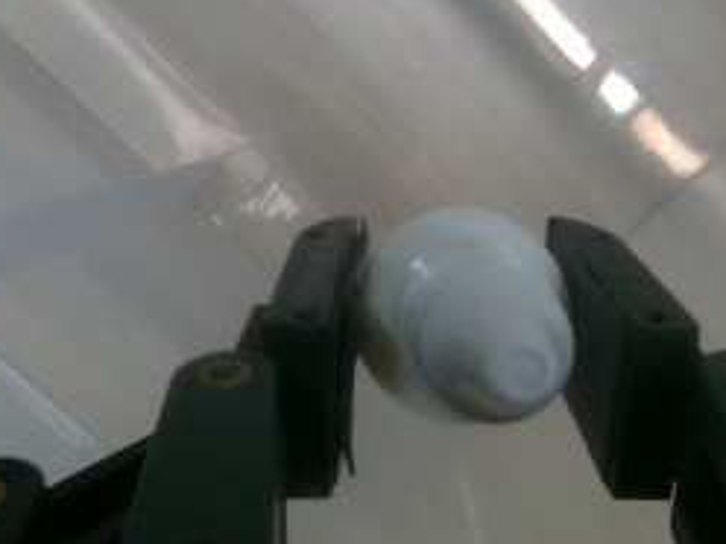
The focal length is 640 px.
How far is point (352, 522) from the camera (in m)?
0.195
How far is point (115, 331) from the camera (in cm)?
18.3
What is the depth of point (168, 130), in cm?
17.0
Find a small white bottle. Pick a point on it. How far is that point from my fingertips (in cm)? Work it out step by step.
Where the fingertips would meet: pixel (441, 262), depth ≈ 11.2 cm
Small white bottle: pixel (466, 355), depth ≈ 7.4 cm
Forward = object depth − fingertip depth = 7.4 − 11.2 = -3.8 cm
Right of the fingertips ≈ 0.0 cm
Down from the fingertips ≈ 0.9 cm
Distance = √(forward² + right² + down²) = √((-3.8)² + 0.0² + 0.9²) = 3.9 cm
